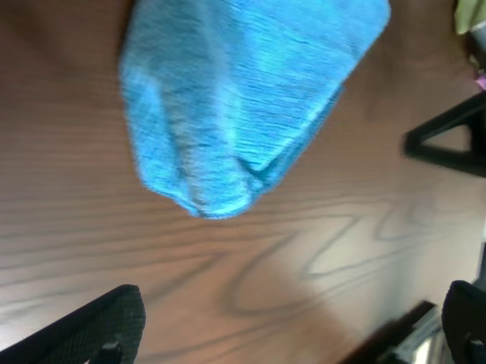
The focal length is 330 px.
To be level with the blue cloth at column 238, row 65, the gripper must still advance 172 mm.
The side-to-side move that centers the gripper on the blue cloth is 34 mm left.
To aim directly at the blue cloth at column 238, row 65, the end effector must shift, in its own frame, up.
